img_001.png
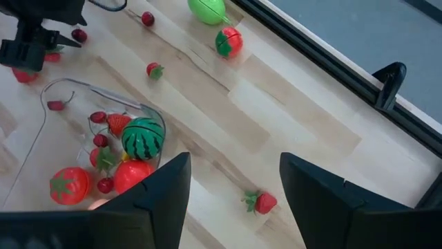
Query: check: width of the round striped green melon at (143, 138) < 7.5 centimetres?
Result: yes
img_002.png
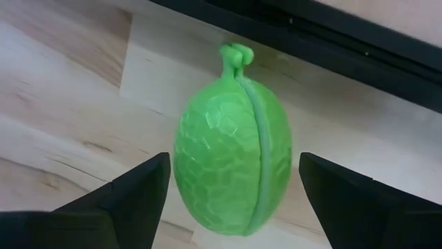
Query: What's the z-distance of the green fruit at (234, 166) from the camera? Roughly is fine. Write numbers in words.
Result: nine centimetres
